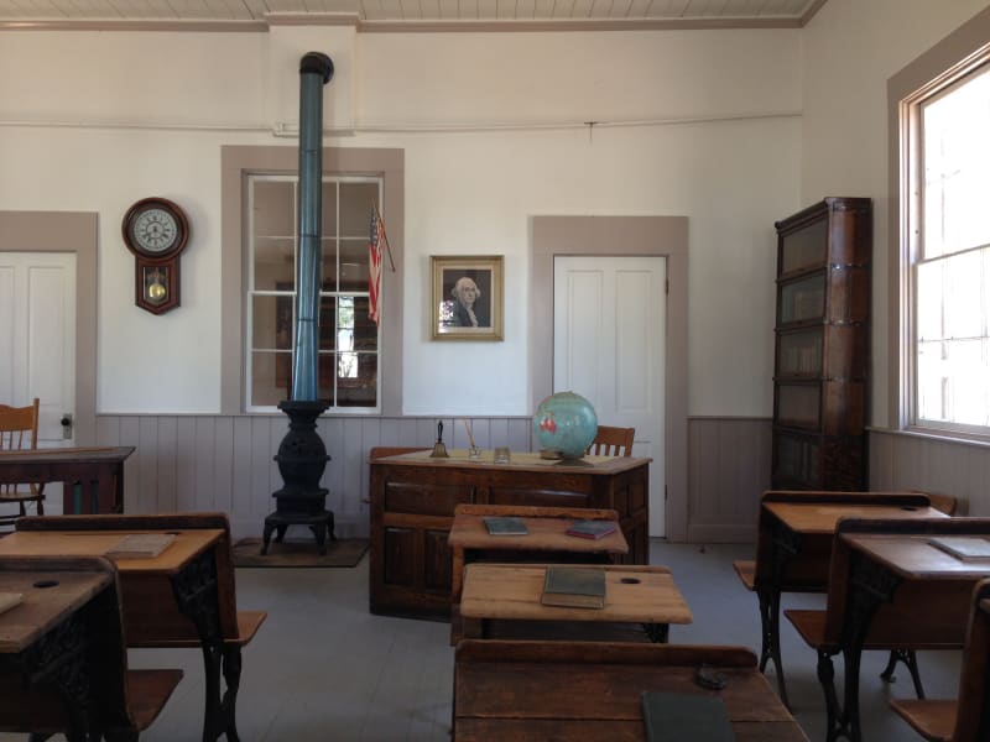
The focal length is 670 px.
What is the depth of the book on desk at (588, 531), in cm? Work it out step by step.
Opposite edges: (566, 530), (616, 530)
Physical size ≈ 19.8 cm
Size in the image = 616 − 566 = 50 px
Depth = focal length × physical size / size in the image = 670 × 19.8 / 50 = 265.3 cm
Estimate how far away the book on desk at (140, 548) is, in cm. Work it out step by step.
Opposite edges: (105, 554), (176, 536)
Physical size ≈ 23.5 cm
Size in the image = √((176 − 105)² + (554 − 536)²) = 73 px
Depth = focal length × physical size / size in the image = 670 × 23.5 / 73 = 215.7 cm
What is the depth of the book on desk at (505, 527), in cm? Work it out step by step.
Opposite edges: (484, 526), (526, 526)
Physical size ≈ 17.1 cm
Size in the image = 526 − 484 = 42 px
Depth = focal length × physical size / size in the image = 670 × 17.1 / 42 = 272.8 cm
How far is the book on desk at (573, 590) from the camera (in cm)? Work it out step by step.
Opposite edges: (543, 585), (606, 589)
Physical size ≈ 18.5 cm
Size in the image = √((606 − 543)² + (589 − 585)²) = 63 px
Depth = focal length × physical size / size in the image = 670 × 18.5 / 63 = 196.7 cm
